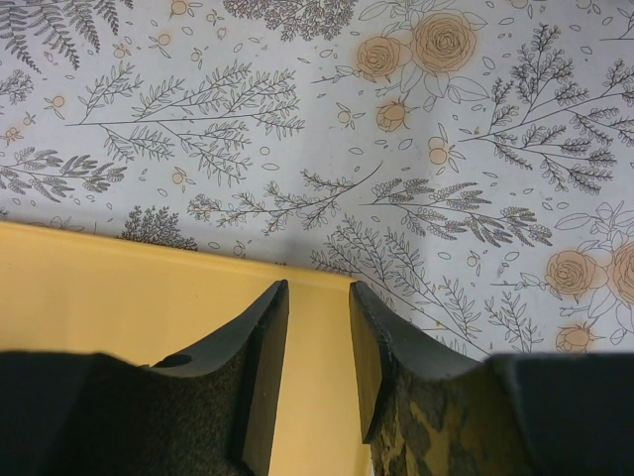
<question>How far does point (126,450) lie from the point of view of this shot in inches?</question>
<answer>Around 1.4 inches.</answer>
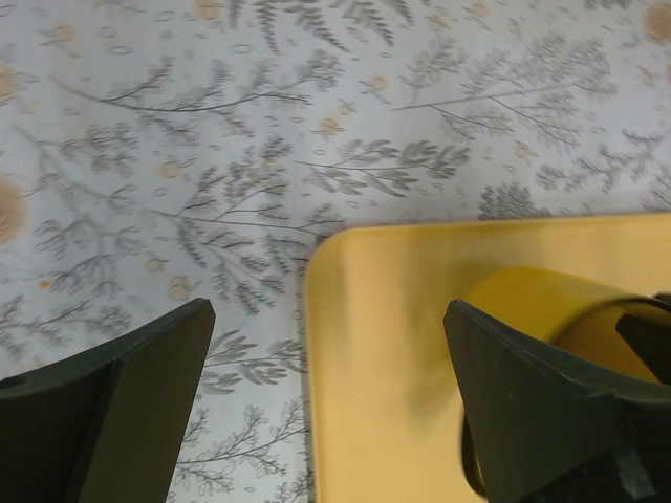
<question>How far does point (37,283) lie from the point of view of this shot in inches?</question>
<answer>Around 8.5 inches.</answer>
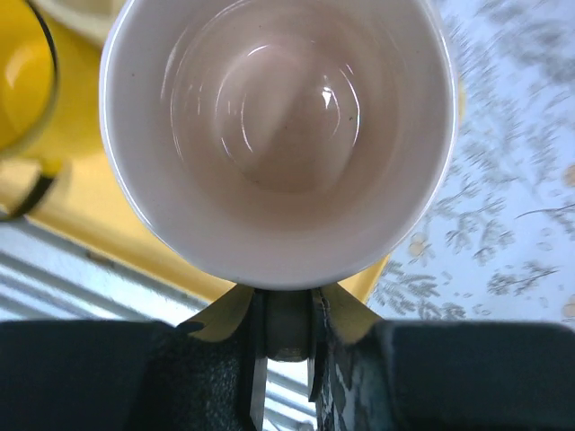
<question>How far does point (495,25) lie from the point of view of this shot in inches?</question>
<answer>Around 9.7 inches.</answer>
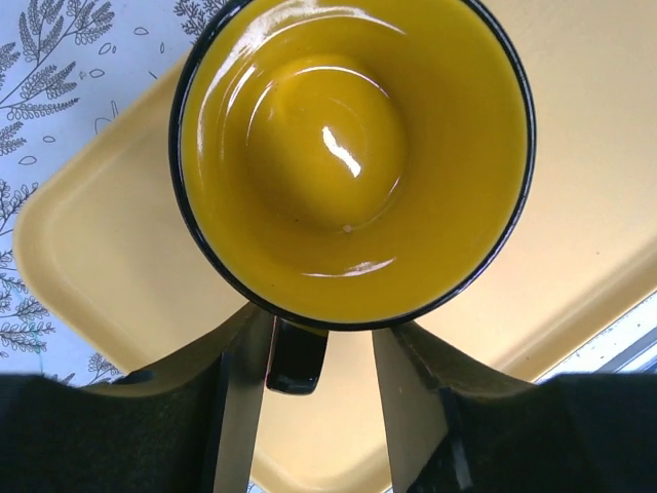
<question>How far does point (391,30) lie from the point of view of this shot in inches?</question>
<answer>Around 4.0 inches.</answer>
